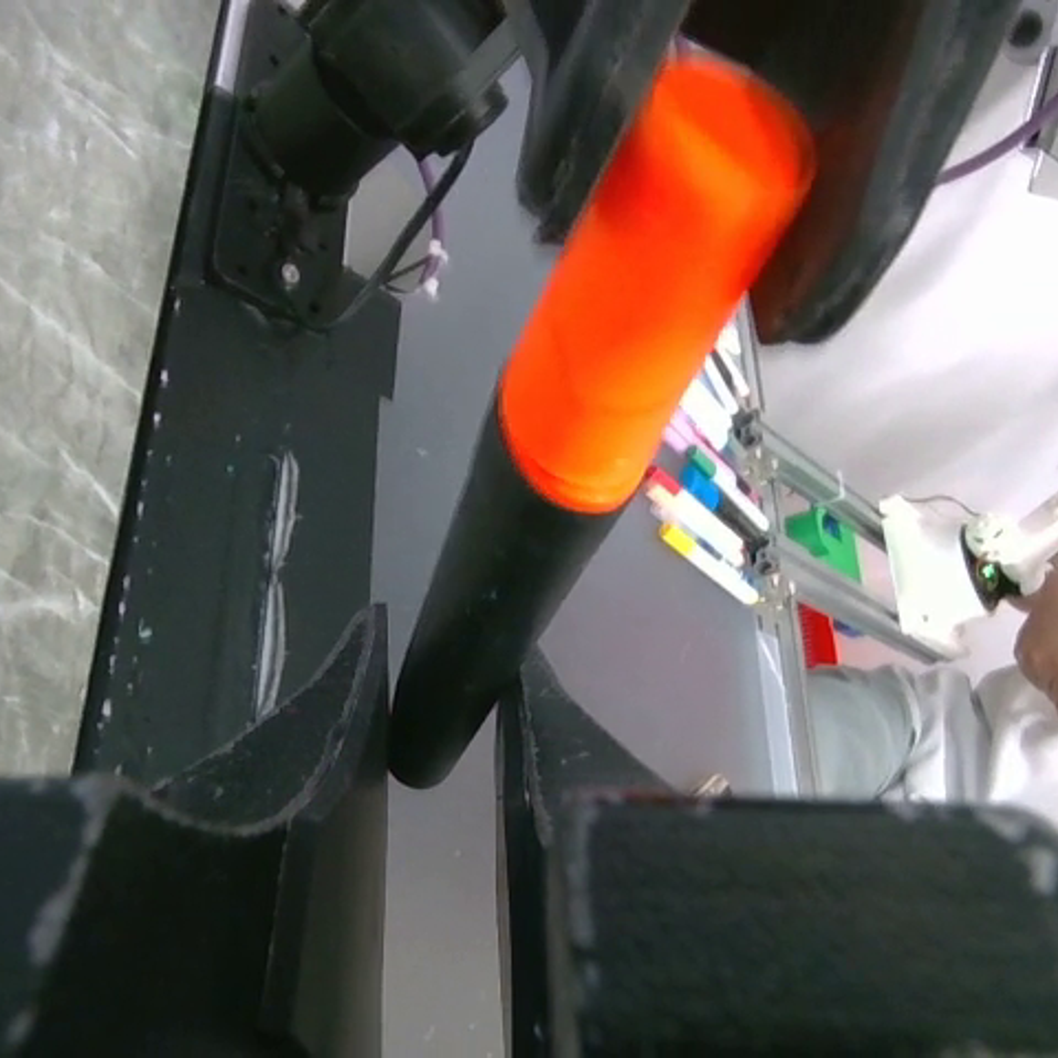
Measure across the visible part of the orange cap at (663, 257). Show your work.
Physical size ≈ 3.8 cm
Opposite edges: (534, 489), (761, 83)
Apparent size = sqrt((761 - 534)^2 + (489 - 83)^2) = 465 px
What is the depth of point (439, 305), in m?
0.51
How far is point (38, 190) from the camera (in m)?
0.35
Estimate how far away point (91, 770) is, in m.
0.30
